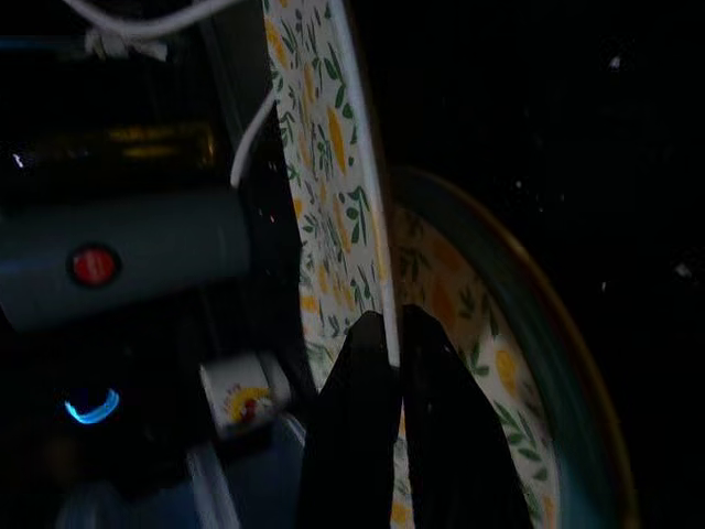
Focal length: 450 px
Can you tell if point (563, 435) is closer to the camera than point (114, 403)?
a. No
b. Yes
b
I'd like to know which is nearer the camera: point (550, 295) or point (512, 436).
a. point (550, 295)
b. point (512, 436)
a
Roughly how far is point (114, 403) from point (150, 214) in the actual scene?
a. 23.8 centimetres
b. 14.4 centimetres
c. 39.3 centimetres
a
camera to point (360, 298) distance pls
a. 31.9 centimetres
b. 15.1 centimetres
b
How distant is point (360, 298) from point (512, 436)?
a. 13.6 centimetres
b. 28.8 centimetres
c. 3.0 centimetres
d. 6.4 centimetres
d
